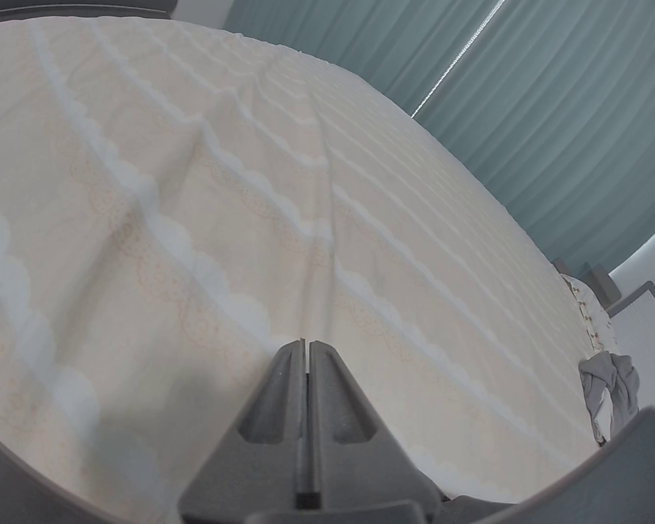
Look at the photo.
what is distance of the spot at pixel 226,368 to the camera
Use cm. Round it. Around 10 centimetres.
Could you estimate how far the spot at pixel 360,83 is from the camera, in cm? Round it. The depth is 80 centimetres.
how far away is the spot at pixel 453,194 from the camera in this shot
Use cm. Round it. It's roughly 47 centimetres from the lens.
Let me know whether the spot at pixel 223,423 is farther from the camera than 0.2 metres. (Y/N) N
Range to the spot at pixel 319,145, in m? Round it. Estimated at 0.24 metres.
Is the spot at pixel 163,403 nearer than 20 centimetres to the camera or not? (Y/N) Y
